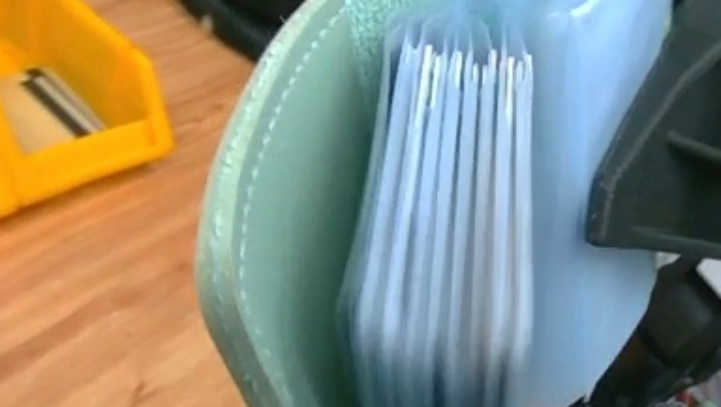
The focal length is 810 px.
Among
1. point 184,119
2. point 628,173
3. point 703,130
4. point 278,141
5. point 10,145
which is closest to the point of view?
point 278,141

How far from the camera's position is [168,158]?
0.672m

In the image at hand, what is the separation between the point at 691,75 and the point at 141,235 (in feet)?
1.646

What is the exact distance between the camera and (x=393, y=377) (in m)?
0.079

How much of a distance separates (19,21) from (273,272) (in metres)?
0.665

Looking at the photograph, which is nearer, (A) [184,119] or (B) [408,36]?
(B) [408,36]

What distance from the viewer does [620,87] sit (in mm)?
146

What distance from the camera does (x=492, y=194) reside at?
8.5 cm

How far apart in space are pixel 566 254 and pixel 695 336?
0.464 metres

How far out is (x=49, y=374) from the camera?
51.5 centimetres

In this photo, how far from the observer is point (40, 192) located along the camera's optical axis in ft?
1.877

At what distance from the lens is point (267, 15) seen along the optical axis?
0.778 metres

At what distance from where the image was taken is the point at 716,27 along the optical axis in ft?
0.566

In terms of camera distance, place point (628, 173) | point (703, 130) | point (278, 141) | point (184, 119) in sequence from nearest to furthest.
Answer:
point (278, 141)
point (628, 173)
point (703, 130)
point (184, 119)

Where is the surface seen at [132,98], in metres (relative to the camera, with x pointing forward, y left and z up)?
(0.633, 0.157, 0.072)

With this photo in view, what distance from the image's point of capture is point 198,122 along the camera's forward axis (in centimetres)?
71.3

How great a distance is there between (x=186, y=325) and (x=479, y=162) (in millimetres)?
507

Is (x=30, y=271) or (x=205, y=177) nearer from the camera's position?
(x=30, y=271)

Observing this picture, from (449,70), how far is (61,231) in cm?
54.0

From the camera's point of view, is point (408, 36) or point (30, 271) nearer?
point (408, 36)

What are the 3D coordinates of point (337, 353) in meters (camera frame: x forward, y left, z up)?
(0.086, 0.002, -0.016)

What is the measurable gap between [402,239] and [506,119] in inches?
0.74

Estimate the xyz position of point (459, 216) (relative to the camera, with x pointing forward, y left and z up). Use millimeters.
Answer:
(84, -10, -1)
